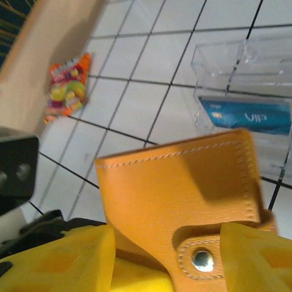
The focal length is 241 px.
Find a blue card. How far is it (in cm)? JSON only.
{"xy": [246, 114], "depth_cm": 23.8}
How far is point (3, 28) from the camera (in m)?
0.522
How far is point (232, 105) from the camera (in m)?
0.233
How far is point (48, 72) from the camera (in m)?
0.612
